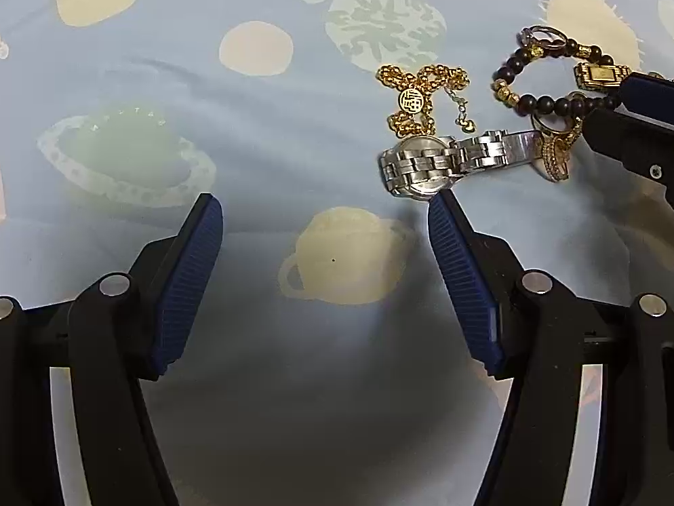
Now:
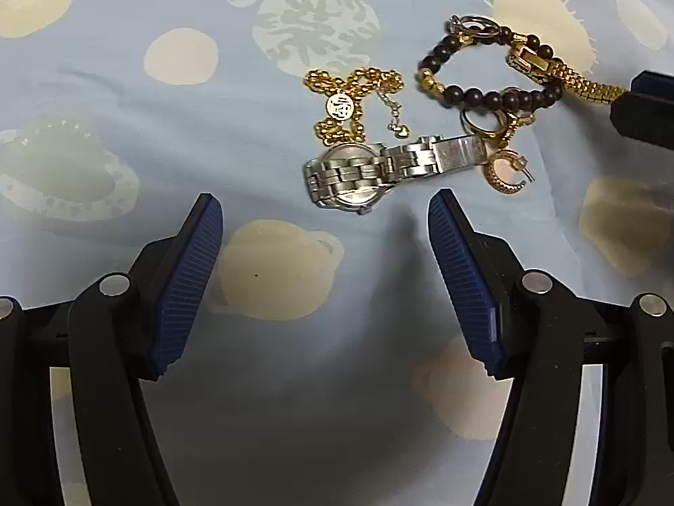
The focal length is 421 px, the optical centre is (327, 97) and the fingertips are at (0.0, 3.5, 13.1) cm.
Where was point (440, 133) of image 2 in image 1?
[504, 128]
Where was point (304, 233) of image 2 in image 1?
[378, 220]
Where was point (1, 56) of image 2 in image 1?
[65, 44]
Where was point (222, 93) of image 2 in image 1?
[296, 85]
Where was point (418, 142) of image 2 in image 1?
[486, 135]
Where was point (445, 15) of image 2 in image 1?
[516, 29]
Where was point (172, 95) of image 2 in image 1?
[247, 85]
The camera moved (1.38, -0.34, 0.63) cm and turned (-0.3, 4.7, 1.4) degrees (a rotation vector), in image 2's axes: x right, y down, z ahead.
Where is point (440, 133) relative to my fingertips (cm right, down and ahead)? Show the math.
In image 1: (504, 128)
Lens distortion: too large to triangulate
Estimated depth ~ 15.3 cm
Right of the camera = (x - centre x) * depth / focal length = (440 - 327) * 15.3 / 421 = 4.1 cm
Down from the camera = (y - centre y) * depth / focal length = (133 - 97) * 15.3 / 421 = 1.3 cm
Offset = (right, down, depth) - fingertips = (4.1, 1.3, 15.3) - (0.0, 3.5, 13.1) = (4.1, -2.2, 2.2) cm
Would the fingertips close on that exact spot? no
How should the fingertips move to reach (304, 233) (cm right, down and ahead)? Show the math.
In image 1: (378, 220)
Lens distortion: small
With the camera's turn undone = (378, 220) rotated by (0.3, -4.7, -1.4) degrees = (346, 216)
Shift in x = 346 - 304 = 42 px
Pixels from centre = 346 - 327 = 19 px
Depth = (focal length * move right - pixels from centre * move ahead) / shift = (421 * 1.38 - 19 * 0.63) / 42 = (580.98 - 11.97) / 42 = 569.01 / 42 = 13.5 cm
Right of the camera ~ -0.8 cm
Down from the camera ~ 4.5 cm
Offset = (right, down, depth) - fingertips = (-0.8, 4.5, 13.5) - (0.0, 3.5, 13.1) = (-0.8, 1.0, 0.4) cm
Would the fingertips close on that exact spot? maybe
